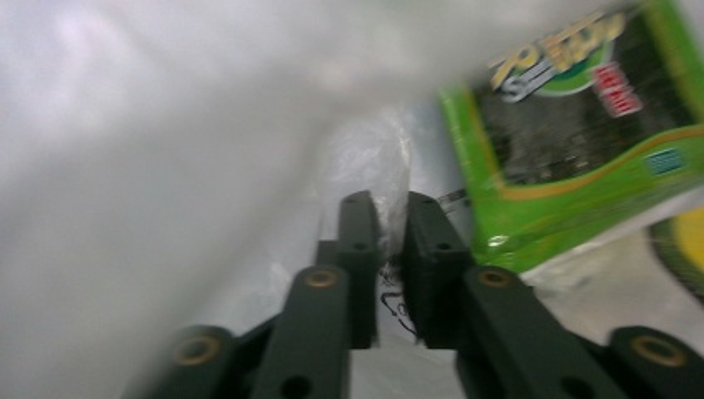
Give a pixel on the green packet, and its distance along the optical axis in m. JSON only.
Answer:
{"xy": [583, 140], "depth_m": 0.123}

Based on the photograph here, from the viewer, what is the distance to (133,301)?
126 millimetres

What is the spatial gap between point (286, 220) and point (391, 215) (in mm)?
53

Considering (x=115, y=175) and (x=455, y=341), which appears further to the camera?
(x=115, y=175)

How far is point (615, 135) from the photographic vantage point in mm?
123

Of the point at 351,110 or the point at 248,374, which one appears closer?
the point at 248,374

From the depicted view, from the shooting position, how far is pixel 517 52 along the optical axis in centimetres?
12.9

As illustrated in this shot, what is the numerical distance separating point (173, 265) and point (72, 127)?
63mm

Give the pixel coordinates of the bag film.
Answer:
(125,167)

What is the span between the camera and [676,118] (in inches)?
4.88

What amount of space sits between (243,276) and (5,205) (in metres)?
0.085

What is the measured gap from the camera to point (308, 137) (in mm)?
139

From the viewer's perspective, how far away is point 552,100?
0.126m

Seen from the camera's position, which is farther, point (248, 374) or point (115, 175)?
point (115, 175)

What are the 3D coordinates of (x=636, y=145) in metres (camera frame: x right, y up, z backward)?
(0.097, 0.019, -0.122)

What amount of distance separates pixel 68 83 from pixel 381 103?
0.117 metres

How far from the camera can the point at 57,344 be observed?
124 mm

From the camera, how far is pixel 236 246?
0.133m

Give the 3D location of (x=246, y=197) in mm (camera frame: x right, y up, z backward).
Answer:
(-39, 1, -133)
